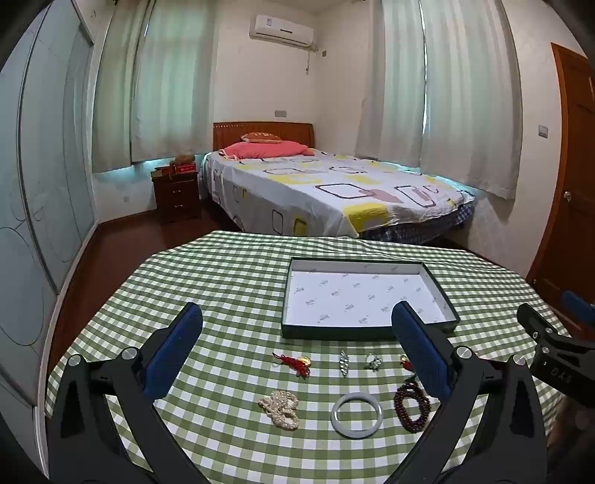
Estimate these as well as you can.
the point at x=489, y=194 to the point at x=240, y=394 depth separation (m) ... 1.03
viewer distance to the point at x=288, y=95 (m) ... 2.52
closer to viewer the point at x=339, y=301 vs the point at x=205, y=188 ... point at x=339, y=301
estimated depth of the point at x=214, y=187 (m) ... 1.93
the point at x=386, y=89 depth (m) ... 1.67
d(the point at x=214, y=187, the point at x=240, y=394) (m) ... 1.94
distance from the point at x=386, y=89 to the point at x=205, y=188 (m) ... 2.13
